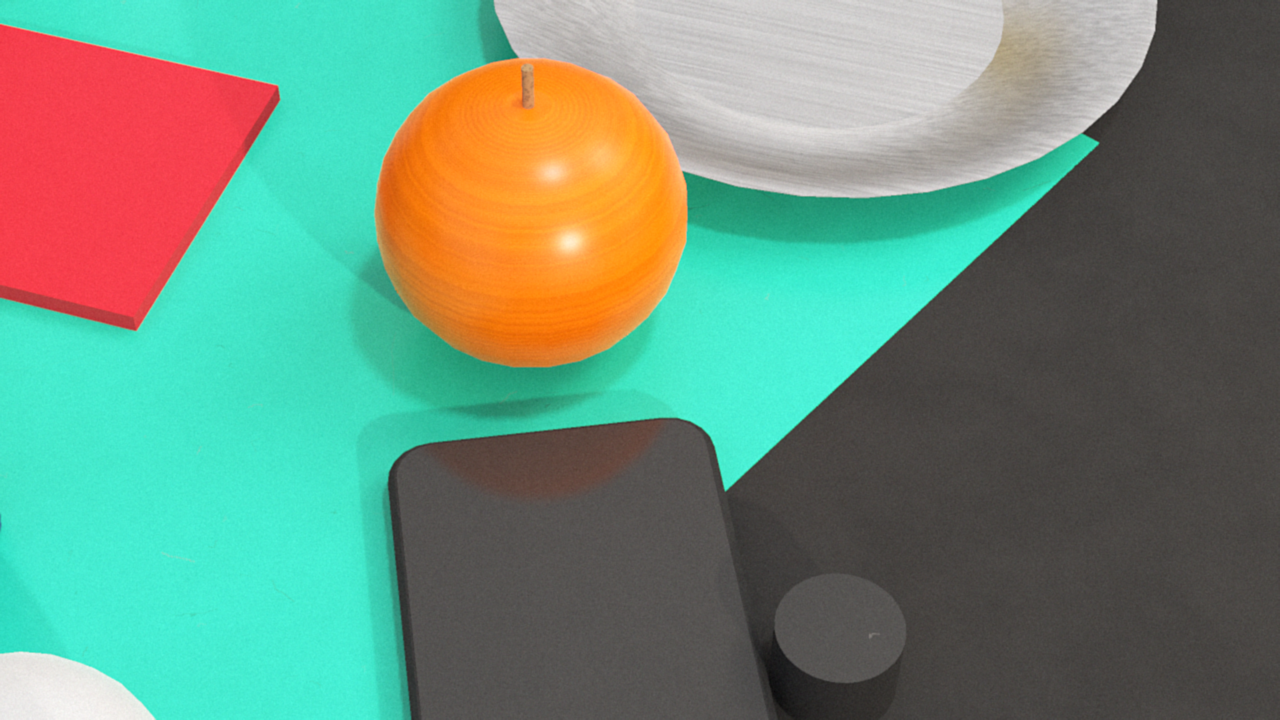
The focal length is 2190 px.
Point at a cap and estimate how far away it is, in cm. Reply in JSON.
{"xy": [836, 649], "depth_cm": 41.6}
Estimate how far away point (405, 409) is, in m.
0.477
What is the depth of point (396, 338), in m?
0.491
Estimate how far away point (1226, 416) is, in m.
0.480
